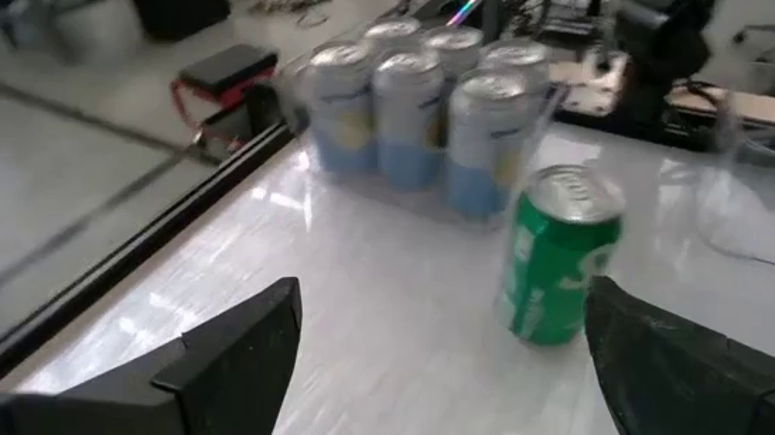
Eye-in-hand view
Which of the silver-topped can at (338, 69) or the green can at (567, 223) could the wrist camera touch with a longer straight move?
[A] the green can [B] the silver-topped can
B
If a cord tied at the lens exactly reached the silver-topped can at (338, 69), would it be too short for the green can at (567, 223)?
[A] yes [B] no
B
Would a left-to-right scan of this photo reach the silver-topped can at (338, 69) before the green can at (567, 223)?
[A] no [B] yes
B
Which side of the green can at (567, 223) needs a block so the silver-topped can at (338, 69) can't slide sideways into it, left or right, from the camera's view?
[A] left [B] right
A
